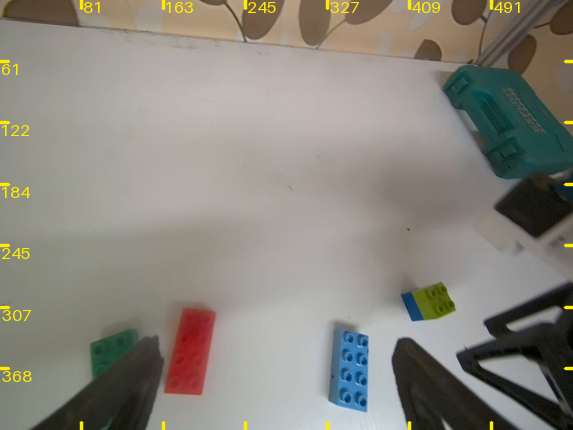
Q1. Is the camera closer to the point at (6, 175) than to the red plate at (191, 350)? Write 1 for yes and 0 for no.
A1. 0

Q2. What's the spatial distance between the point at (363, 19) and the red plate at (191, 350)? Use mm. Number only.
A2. 624

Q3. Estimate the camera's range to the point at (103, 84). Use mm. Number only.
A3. 326

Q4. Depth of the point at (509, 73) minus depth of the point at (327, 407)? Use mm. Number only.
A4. 305

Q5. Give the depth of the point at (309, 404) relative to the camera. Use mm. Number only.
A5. 238

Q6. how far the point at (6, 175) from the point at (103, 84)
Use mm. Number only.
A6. 161

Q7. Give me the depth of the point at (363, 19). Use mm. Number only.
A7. 504

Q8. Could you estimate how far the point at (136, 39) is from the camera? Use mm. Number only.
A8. 379

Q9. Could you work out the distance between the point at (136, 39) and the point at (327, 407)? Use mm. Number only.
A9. 547

